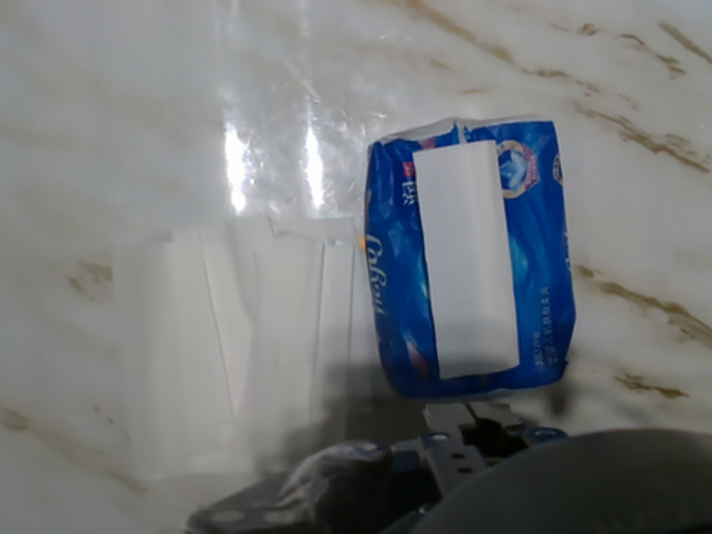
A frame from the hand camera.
What's the depth to pixel <378, 85>?
(A) 18.4cm
(B) 39.2cm
-> (B) 39.2cm
What's the depth to pixel <86, 384>?
(A) 38.5cm
(B) 81.7cm
-> (A) 38.5cm
What's the depth to pixel <221, 444>?
(A) 38.7cm
(B) 8.7cm
(C) 18.3cm
-> (A) 38.7cm
What's the depth to pixel <279, 451>?
(A) 39.0cm
(B) 78.1cm
-> (A) 39.0cm
What's the depth to pixel <467, 165>?
(A) 16.9cm
(B) 32.6cm
-> (B) 32.6cm
What's the depth to pixel <27, 117>?
(A) 137.4cm
(B) 72.3cm
(C) 38.1cm
(D) 20.0cm
-> (C) 38.1cm
i need the depth for pixel <79, 135>
(A) 61.0cm
(B) 97.4cm
(C) 38.3cm
(D) 24.0cm
-> (C) 38.3cm
